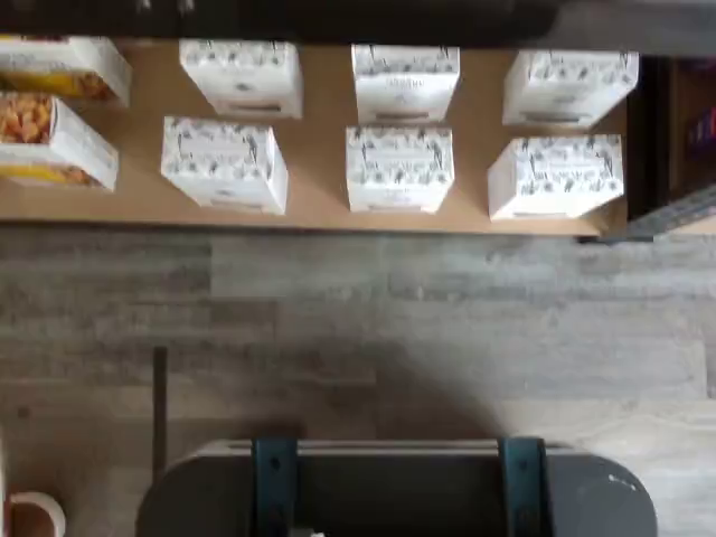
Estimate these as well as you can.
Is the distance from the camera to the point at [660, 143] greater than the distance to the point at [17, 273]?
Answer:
Nope
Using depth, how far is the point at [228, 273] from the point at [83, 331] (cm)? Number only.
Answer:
22.9
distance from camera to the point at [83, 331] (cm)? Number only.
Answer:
100.4
